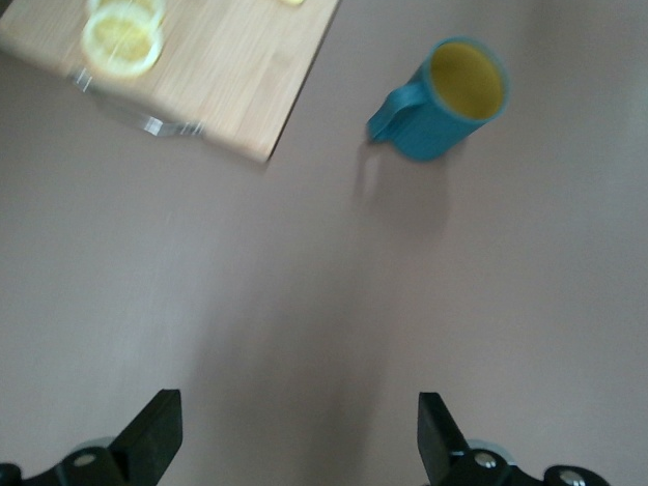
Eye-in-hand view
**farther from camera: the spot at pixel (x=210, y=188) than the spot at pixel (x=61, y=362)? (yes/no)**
Yes.

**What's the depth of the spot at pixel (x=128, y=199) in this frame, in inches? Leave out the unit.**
13.7

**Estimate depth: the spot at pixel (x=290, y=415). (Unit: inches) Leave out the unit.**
13.6

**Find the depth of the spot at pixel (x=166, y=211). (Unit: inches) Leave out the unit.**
13.9

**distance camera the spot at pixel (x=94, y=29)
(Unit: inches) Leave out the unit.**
13.7

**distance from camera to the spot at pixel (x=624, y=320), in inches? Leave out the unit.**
18.3

